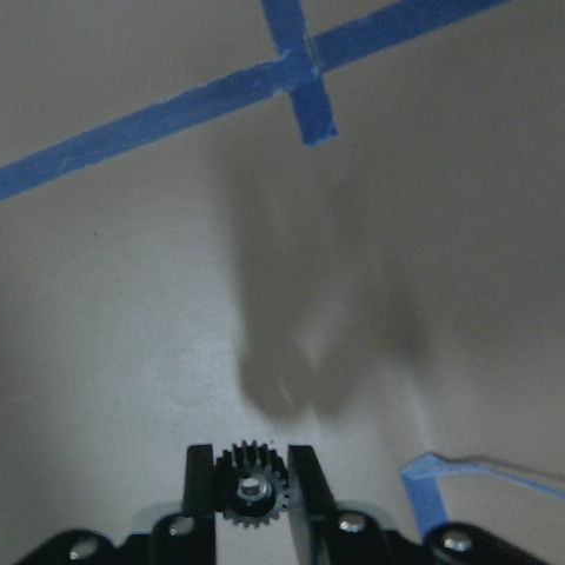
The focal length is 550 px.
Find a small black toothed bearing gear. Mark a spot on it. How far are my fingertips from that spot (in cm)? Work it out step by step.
Where the fingertips would meet: at (249, 479), depth ≈ 16.0 cm
Small black toothed bearing gear: at (252, 476), depth ≈ 15.8 cm
Forward = object depth − fingertip depth = 15.8 − 16.0 = -0.2 cm
Right of the fingertips ≈ 0.1 cm
Down from the fingertips ≈ -0.2 cm
Straight-line distance = √(forward² + right² + down²) = √((-0.2)² + 0.1² + (-0.2)²) = 0.3 cm
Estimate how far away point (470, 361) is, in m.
0.160
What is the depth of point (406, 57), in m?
0.144
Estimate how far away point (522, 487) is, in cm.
16.5
